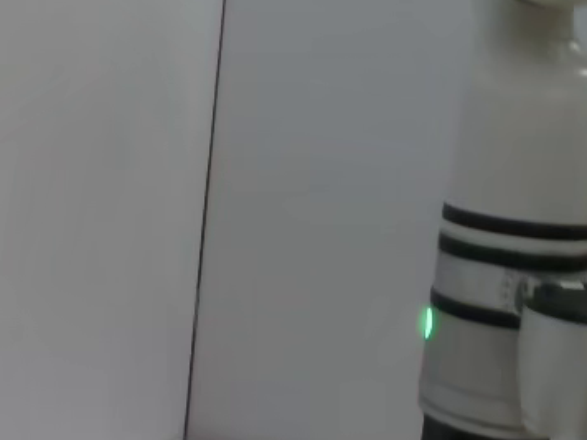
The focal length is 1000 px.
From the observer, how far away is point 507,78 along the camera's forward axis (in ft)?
1.337

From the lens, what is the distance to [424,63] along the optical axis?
914 mm

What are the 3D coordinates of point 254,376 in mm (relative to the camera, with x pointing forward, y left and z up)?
(953, 37, -149)

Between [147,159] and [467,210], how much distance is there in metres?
0.470

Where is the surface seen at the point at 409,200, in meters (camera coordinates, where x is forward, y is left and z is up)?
(0.919, -0.104, 0.018)

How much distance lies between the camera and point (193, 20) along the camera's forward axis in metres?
0.898

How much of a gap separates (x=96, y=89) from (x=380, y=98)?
284mm

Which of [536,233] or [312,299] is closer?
[536,233]

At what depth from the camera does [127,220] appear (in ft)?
2.692

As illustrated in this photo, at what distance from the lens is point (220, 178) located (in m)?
0.961

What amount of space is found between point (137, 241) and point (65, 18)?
21.5cm

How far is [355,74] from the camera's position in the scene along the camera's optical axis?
928mm

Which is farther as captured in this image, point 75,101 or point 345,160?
point 345,160

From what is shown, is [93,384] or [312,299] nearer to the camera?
[93,384]

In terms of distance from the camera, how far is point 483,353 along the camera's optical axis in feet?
1.353

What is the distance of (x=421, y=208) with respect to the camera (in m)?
0.917

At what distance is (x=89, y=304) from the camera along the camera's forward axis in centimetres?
77.5

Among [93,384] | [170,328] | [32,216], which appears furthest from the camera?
[170,328]

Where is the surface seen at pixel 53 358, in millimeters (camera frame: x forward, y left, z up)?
(732, 178, -103)

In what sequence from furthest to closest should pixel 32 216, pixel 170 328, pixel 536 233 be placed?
pixel 170 328 > pixel 32 216 > pixel 536 233

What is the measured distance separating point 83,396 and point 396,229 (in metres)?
0.322

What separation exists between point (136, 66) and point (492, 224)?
46.3 centimetres

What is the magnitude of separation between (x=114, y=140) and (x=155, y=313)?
18.0 centimetres
